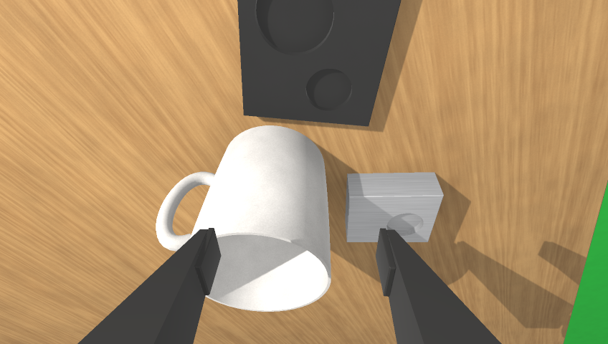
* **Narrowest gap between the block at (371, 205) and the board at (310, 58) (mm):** 53 millimetres
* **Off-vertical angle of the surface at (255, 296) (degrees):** 0°
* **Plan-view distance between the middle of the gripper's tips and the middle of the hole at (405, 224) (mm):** 132 millimetres
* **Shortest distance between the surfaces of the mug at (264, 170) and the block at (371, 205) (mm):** 18 millimetres
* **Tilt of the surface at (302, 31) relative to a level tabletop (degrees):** 0°
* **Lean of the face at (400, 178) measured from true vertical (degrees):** 0°
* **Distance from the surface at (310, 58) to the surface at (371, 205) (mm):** 123 millimetres
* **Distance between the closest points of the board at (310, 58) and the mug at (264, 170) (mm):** 12 millimetres
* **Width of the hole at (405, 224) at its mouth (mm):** 30 millimetres
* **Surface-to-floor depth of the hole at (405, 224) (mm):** 6 millimetres
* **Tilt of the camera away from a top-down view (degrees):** 42°
